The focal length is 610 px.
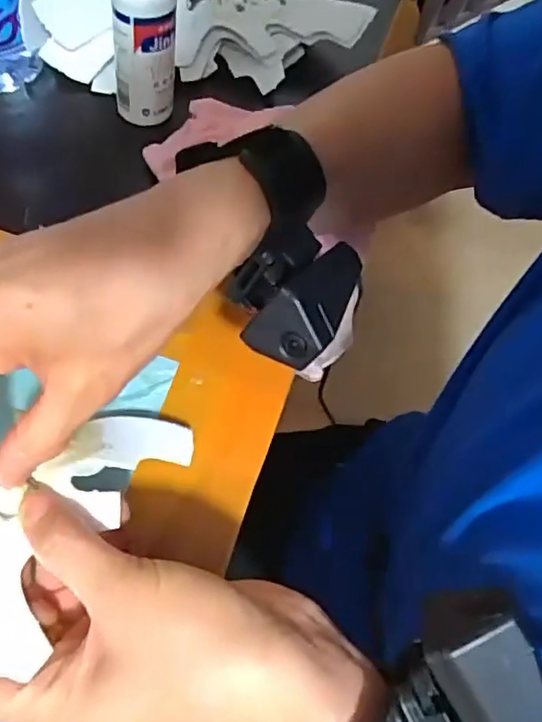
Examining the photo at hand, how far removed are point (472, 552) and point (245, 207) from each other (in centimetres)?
16.0

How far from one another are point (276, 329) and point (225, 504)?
0.101 meters

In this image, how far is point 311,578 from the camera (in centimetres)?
44.8

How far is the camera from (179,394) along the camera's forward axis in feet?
1.038

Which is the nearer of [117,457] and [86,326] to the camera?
[86,326]

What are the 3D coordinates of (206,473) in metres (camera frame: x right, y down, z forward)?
(-0.034, 0.055, 0.303)

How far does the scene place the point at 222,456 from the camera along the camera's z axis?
1.012 ft

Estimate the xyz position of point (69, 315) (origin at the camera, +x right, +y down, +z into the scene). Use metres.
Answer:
(-0.067, -0.015, 0.191)

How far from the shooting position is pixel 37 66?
40.1cm

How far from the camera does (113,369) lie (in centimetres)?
20.6

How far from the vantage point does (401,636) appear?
0.321 m

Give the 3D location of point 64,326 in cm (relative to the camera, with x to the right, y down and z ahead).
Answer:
(-6.8, -1.2, 19.1)

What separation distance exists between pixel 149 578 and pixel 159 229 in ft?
0.390

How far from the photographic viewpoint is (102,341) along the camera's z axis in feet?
0.653

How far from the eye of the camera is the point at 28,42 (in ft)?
1.241

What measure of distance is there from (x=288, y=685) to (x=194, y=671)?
0.095 feet

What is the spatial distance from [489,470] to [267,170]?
0.479 feet

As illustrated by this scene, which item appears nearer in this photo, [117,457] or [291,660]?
[291,660]

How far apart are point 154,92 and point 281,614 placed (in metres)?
0.321

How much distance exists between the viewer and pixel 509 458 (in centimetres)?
24.3
